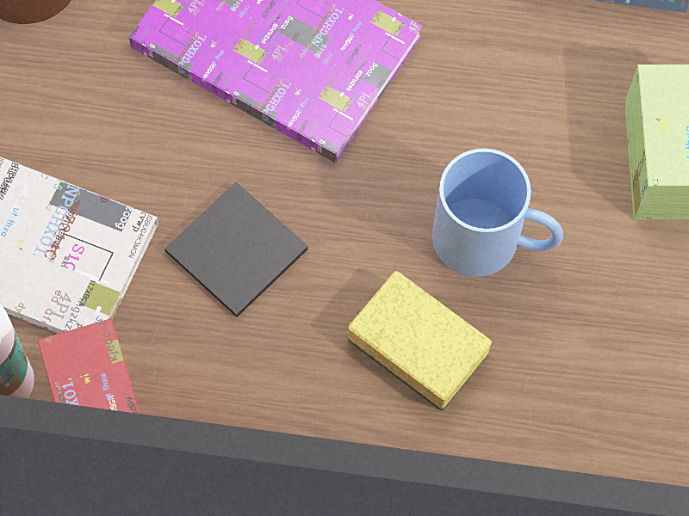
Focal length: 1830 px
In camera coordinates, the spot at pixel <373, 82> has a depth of 1.7 meters.
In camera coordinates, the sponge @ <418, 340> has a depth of 1.6 meters.
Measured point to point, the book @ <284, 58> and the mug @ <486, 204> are 0.2 meters apart.
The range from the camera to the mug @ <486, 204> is 1.7 meters.
